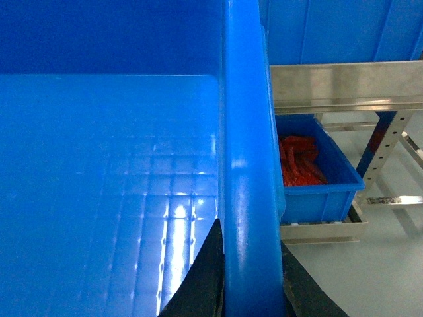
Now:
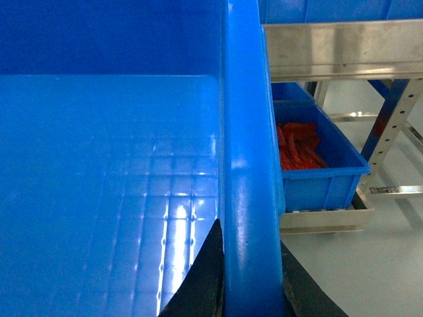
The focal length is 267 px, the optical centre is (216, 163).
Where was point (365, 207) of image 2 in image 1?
[360, 220]
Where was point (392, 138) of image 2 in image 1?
[386, 155]
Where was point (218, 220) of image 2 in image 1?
on the gripper
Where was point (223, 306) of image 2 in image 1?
on the gripper
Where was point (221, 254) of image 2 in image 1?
on the gripper
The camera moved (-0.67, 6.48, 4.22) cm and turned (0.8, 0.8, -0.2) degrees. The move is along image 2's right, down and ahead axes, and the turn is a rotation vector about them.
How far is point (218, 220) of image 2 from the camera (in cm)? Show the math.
In image 1: it moves with the camera, so can't triangulate
Depth ≈ 8.6 cm
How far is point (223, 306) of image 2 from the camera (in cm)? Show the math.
In image 1: it moves with the camera, so can't triangulate
Depth ≈ 6.8 cm
